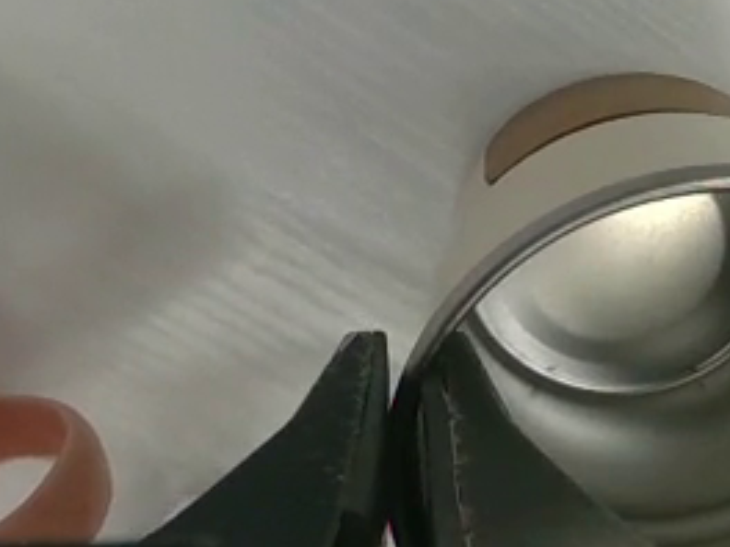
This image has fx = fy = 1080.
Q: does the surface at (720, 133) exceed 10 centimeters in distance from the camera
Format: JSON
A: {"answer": true}
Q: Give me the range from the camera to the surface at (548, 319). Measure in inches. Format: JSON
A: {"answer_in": 7.7}
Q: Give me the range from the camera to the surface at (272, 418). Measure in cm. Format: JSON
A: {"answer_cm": 22.2}
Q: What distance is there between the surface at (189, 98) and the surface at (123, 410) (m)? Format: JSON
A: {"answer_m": 0.068}
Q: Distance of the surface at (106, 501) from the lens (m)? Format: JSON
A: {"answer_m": 0.167}
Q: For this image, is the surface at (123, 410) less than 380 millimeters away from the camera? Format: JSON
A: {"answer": true}
